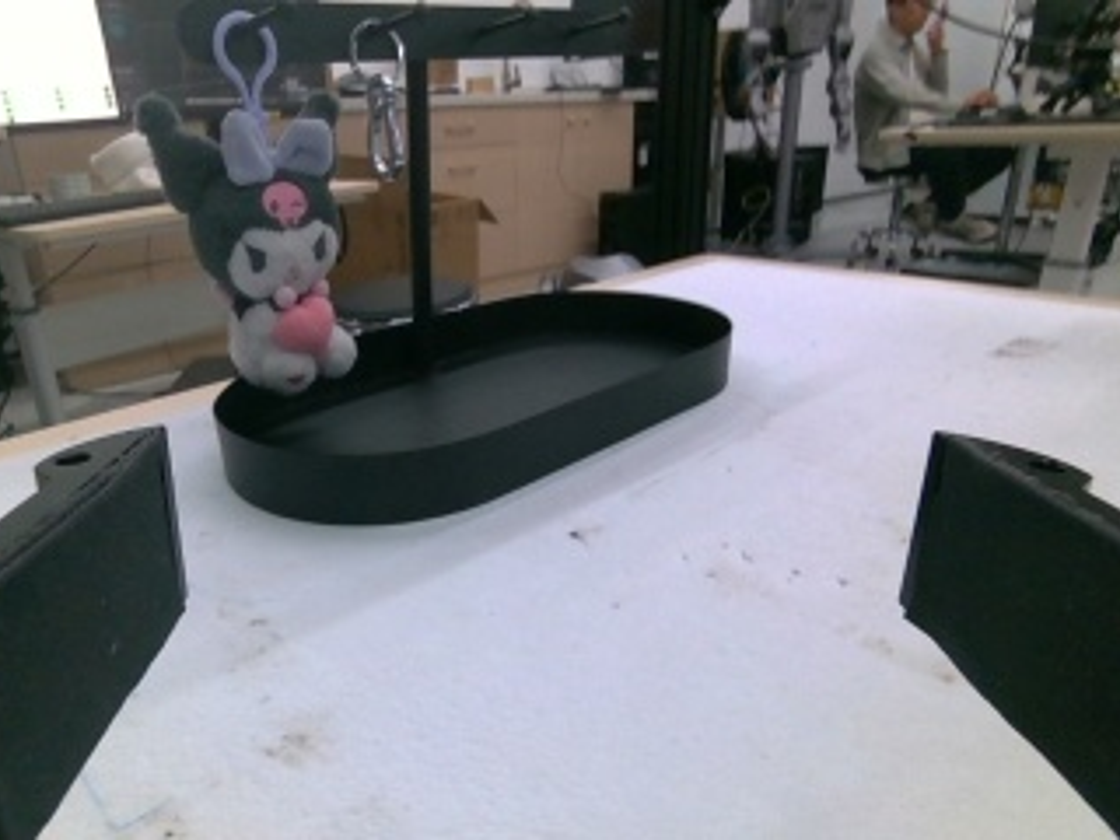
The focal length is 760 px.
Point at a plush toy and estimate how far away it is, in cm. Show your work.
Pixel: (246, 183)
Edge pixels: (237, 110), (257, 383)
Size in the image = sqrt((257 - 237)^2 + (383 - 110)^2) = 274 px
True size ≈ 11.6 cm
Depth = focal length * true size / size in the image = 760 * 11.6 / 274 = 32.2 cm
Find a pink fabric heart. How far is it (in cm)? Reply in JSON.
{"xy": [302, 330], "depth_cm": 33.8}
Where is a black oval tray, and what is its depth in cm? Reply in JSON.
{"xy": [484, 393], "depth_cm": 41.7}
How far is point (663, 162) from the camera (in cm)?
174.3
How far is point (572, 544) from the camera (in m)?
0.272
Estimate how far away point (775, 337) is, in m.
0.489
